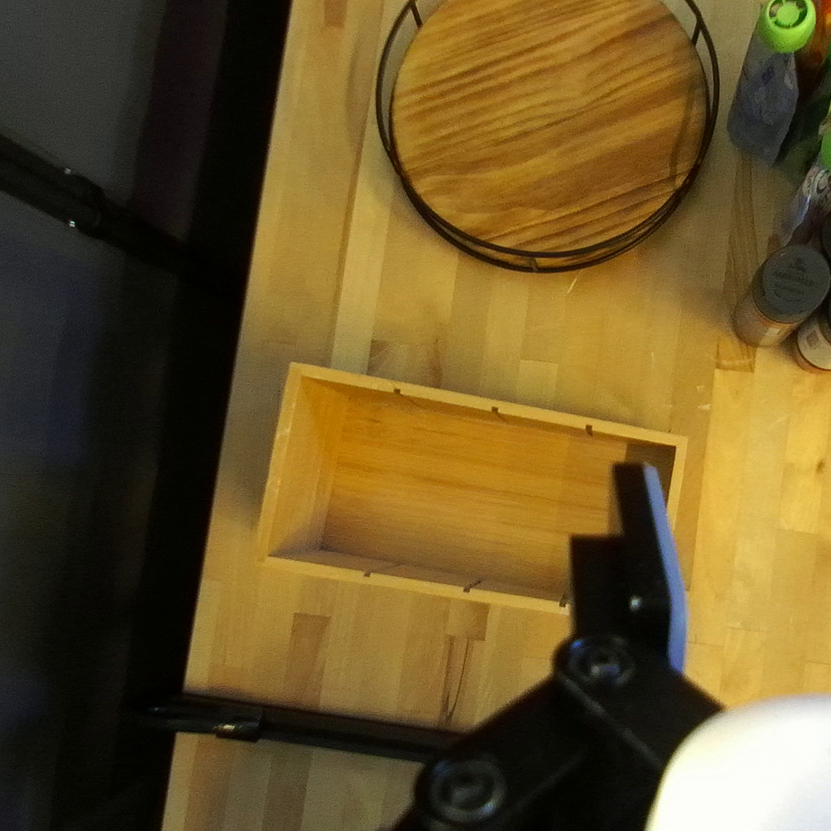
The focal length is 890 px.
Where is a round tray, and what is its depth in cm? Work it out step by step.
Position in the image: (546, 85)
Opposite edges: (376, 115), (715, 115)
Size in the image = 715 − 376 = 339 px
Actual size ≈ 24.6 cm
Depth = focal length × actual size / size in the image = 890 × 24.6 / 339 = 64.6 cm
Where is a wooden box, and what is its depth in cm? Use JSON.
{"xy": [438, 485], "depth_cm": 63.9}
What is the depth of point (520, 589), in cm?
59.8
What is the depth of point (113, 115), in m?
0.755
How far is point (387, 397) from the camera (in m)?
0.598
